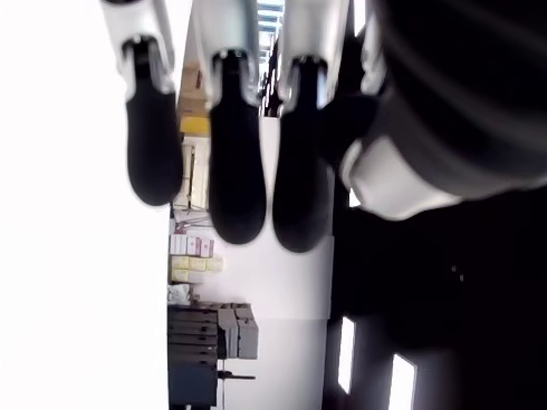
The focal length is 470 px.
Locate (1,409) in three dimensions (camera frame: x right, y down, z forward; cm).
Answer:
(-13.9, 10.1, 18.2)

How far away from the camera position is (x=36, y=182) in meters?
0.24

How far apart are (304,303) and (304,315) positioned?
0.15m

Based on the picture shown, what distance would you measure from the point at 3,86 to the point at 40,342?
0.481ft

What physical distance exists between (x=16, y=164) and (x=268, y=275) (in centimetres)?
511.6

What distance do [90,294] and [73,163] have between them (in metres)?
0.10

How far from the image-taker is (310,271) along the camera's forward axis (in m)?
5.36

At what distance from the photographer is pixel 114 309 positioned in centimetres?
38.8

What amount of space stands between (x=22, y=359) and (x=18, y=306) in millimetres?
30

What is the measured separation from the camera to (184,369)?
355.7 cm

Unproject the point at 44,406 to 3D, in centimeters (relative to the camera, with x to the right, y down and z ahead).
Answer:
(-14.0, 11.9, 23.1)

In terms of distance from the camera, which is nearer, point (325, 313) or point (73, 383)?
point (73, 383)

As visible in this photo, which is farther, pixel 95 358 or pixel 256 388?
pixel 256 388

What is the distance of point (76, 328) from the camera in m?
0.30

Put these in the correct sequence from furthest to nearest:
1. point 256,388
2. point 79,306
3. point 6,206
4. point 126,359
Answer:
point 256,388 → point 126,359 → point 79,306 → point 6,206

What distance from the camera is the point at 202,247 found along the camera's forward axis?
4.86 m

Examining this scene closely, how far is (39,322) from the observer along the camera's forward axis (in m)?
0.24

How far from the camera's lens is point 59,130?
27.4cm

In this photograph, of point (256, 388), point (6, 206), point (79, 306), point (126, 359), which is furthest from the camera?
point (256, 388)

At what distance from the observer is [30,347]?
0.737ft

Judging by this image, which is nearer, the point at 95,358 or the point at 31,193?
the point at 31,193

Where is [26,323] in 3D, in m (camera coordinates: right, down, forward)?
(-0.138, 0.064, 0.222)

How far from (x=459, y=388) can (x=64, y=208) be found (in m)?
3.70
